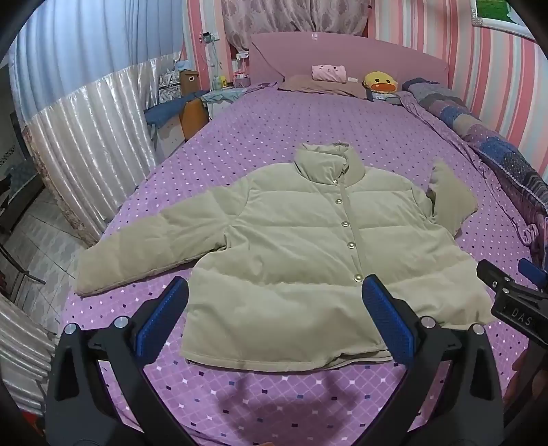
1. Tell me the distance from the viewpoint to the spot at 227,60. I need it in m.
1.68 m
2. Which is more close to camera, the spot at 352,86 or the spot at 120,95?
the spot at 120,95
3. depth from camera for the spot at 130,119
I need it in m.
1.15 m
